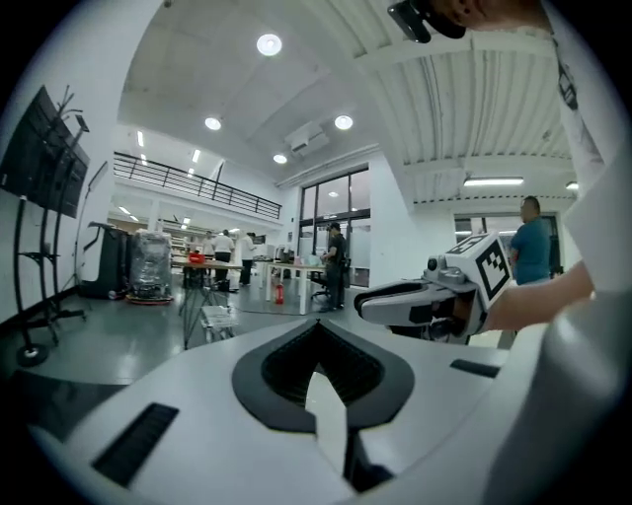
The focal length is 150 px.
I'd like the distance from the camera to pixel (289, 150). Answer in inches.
228.4
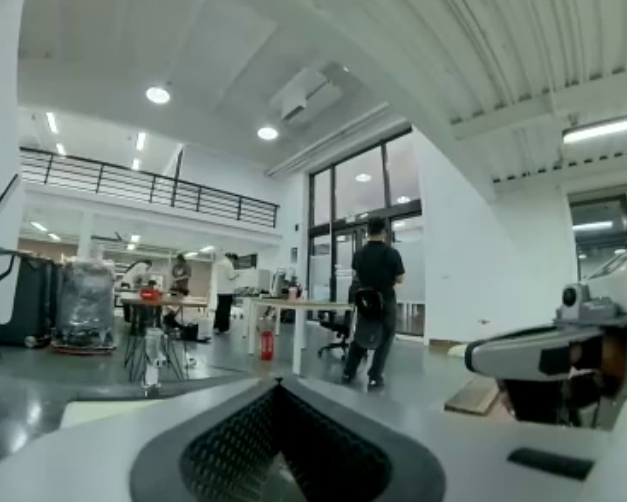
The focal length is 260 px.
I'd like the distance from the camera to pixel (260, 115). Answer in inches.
257.5
